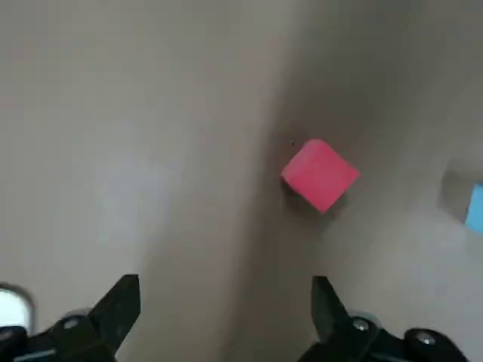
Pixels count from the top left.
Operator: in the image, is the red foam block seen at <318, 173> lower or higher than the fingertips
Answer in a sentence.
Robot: The red foam block seen at <318, 173> is higher in the image.
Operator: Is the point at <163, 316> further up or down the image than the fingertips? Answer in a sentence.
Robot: The point at <163, 316> is further down in the image.
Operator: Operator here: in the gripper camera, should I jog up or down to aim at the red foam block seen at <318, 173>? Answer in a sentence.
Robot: To be aimed dead at the red foam block seen at <318, 173>, I should move in my camera view up.
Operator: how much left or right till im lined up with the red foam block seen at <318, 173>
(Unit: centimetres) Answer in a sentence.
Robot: Measured left/right from the fingertips, the red foam block seen at <318, 173> sits 9 centimetres right.
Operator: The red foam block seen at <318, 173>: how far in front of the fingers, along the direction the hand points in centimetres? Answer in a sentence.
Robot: Depth-wise, along the approach, the red foam block seen at <318, 173> lies in front of the fingers by 19 centimetres.
